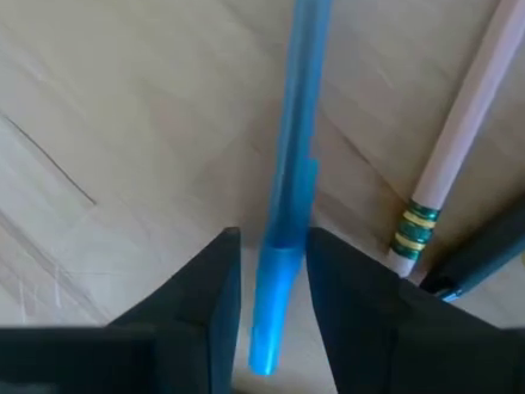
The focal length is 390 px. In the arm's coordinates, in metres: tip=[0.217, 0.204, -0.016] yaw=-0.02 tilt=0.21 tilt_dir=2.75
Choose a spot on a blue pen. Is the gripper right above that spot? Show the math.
Blue pen: at (288, 180)
Where the gripper would land: (282, 243)
Offset right in the picture ≈ 0.002 m
Offset up in the picture ≈ 0.020 m
Picture right, in the arm's axes = (cos(yaw), sin(yaw)) = (cos(-0.02), sin(-0.02)) = (1.000, -0.020)
Picture up, in the arm's axes = (-sin(yaw), cos(yaw)) = (0.020, 1.000)
Move = offset right × picture right + offset up × picture up = 0.002 × (1.000, -0.020) + 0.020 × (0.020, 1.000) = (0.002, 0.020) m
New position = tip + move = (0.217, 0.204) + (0.002, 0.020) = (0.219, 0.224) m
Length of the move = √(0.002² + 0.020²) = 0.02010 m
Lined up (within 0.02 m)? 0.02010 ≥ 0.02, so no
